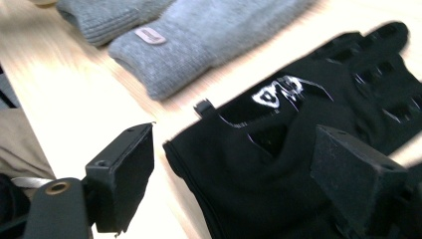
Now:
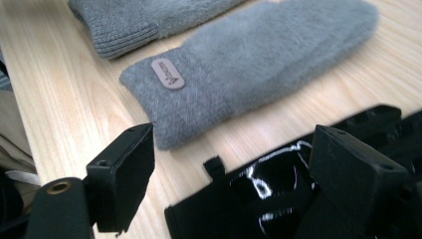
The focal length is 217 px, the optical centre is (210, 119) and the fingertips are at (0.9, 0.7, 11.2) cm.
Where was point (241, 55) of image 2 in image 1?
[212, 12]
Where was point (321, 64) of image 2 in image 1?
[285, 11]
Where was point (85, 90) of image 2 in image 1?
[79, 74]
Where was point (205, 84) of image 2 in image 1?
[184, 38]
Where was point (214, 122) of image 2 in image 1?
[197, 69]
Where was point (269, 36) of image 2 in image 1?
out of view
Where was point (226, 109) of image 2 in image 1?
[206, 55]
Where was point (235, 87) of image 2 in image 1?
[211, 35]
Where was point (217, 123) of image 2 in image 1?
[201, 72]
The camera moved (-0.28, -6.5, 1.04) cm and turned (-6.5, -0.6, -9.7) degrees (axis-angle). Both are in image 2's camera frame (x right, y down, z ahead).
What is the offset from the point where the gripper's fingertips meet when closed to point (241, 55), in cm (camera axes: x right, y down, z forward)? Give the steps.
Match in image 1: (212, 12)
Lens distortion: small
Corrected for the turn = (212, 12) rotated by (6.5, 0.6, 9.7) degrees = (236, -18)
Shift in y = -18 − 55 = -73 px
Pixels from centre = -18 − 119 = -137 px
Depth = (focal length × move down − pixels from centre × move ahead) ÷ shift = (217 × (-6.5) − (-137) × 1.04) ÷ (-73) = (-1410.5 − (-142.48)) ÷ (-73) = -1268.02 ÷ (-73) = 17.4 cm
Right of the camera = (x − centre x) × depth ÷ focal length = (241 − 210) × 17.4 ÷ 217 = 2.5 cm
Down from the camera = (y − centre y) × depth ÷ focal length = (55 − 119) × 17.4 ÷ 217 = -5.1 cm
Offset = (right, down, depth) − fingertips = (2.5, -5.1, 17.4) − (0.9, 0.7, 11.2) = (1.6, -5.8, 6.2) cm
Between the fingers? no
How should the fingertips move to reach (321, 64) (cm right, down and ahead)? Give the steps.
Match in image 1: (285, 11)
Lens distortion: small
Corrected for the turn = (285, 11) rotated by (6.5, 0.6, 9.7) degrees = (313, -6)
Shift in y = -6 − 64 = -70 px
Pixels from centre = -6 − 119 = -125 px
Depth = (focal length × move down − pixels from centre × move ahead) ÷ shift = (217 × (-6.5) − (-125) × 1.04) ÷ (-70) = (-1410.5 − (-130)) ÷ (-70) = -1280.5 ÷ (-70) = 18.3 cm
Right of the camera = (x − centre x) × depth ÷ focal length = (321 − 210) × 18.3 ÷ 217 = 9.4 cm
Down from the camera = (y − centre y) × depth ÷ focal length = (64 − 119) × 18.3 ÷ 217 = -4.6 cm
Offset = (right, down, depth) − fingertips = (9.4, -4.6, 18.3) − (0.9, 0.7, 11.2) = (8.5, -5.3, 7.1) cm
Between the fingers? no
